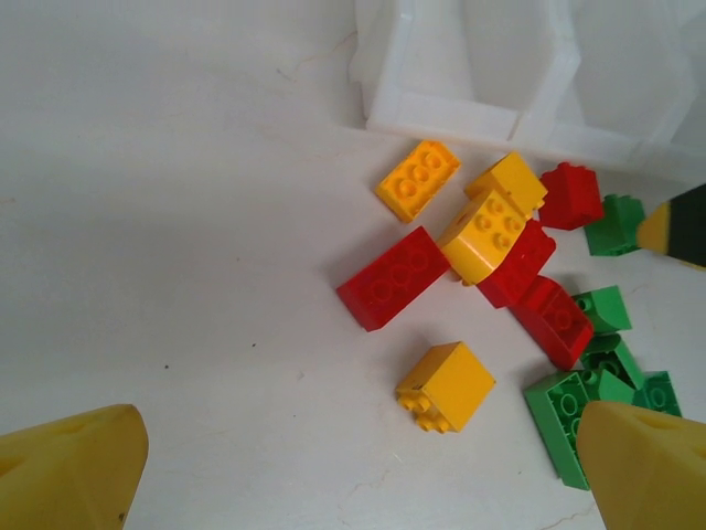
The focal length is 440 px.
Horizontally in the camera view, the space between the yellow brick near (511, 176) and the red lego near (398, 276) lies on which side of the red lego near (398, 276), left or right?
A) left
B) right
B
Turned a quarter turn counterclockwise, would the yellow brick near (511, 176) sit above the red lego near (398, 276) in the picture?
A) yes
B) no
A
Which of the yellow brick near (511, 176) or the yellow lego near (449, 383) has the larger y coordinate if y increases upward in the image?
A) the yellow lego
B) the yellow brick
B
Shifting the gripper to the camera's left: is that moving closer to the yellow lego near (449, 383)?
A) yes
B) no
B
